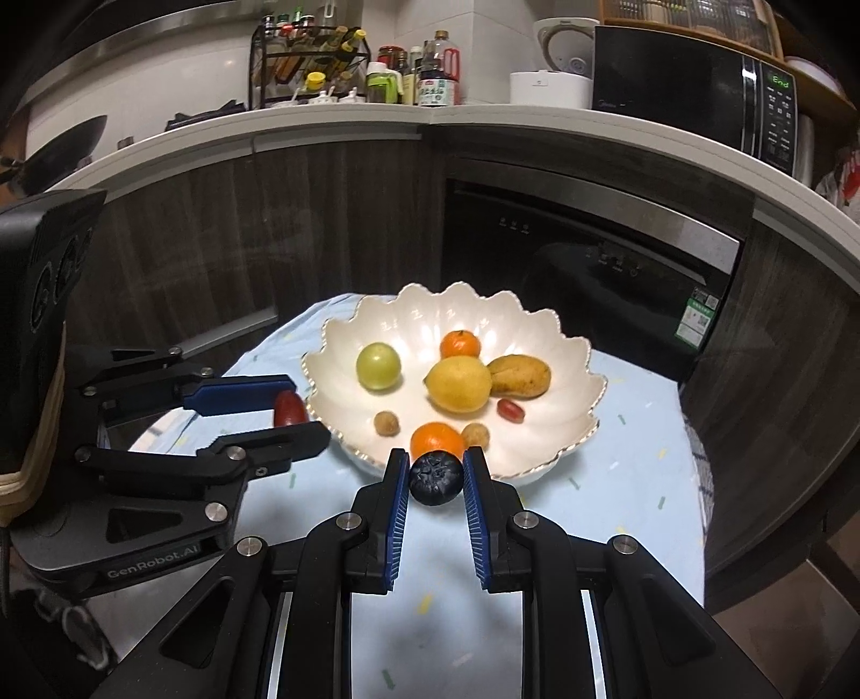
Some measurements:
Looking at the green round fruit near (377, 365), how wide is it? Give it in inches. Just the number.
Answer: 1.8
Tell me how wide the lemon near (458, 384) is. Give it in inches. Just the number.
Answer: 2.5
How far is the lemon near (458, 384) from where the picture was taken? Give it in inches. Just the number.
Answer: 11.8
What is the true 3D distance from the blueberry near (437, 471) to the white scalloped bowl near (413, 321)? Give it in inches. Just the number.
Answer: 12.1
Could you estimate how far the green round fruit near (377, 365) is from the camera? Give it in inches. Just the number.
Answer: 12.8
